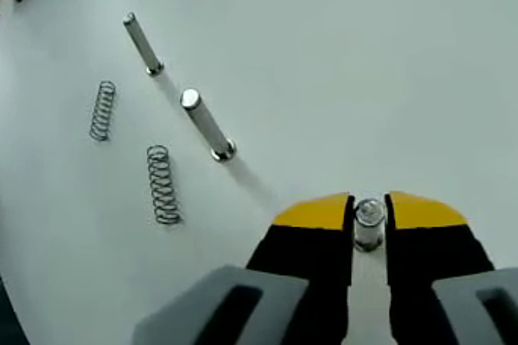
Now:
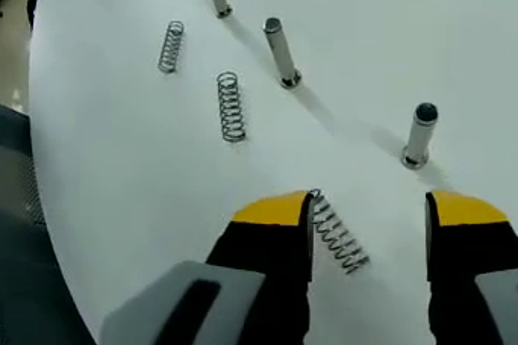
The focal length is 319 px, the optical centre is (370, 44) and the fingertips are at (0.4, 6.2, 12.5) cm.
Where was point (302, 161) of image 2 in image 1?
[239, 240]
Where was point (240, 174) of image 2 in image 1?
[175, 258]
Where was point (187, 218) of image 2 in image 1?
[129, 295]
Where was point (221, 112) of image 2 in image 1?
[154, 191]
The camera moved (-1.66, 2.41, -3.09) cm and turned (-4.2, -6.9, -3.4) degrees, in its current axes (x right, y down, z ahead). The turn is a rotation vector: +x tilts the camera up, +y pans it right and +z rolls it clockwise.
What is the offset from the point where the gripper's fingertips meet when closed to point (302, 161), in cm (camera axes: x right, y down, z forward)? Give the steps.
Same point in image 1: (239, 240)
Lens distortion: too large to triangulate
Depth by eye ≈ 18.6 cm
Right of the camera ≈ -4.2 cm
Down from the camera ≈ 7.2 cm
From the fingertips = (right, down, depth) - fingertips = (-4.2, 7.2, 18.6) - (0.4, 6.2, 12.5) = (-4.6, 1.0, 6.1) cm
Between the fingers? no
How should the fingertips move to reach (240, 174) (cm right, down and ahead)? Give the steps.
Same point in image 1: (175, 258)
Lens distortion: too large to triangulate
Depth by eye ≈ 17.8 cm
Right of the camera ≈ -8.2 cm
Down from the camera ≈ 8.2 cm
From the fingertips = (right, down, depth) - fingertips = (-8.2, 8.2, 17.8) - (0.4, 6.2, 12.5) = (-8.6, 2.0, 5.3) cm
Between the fingers? no
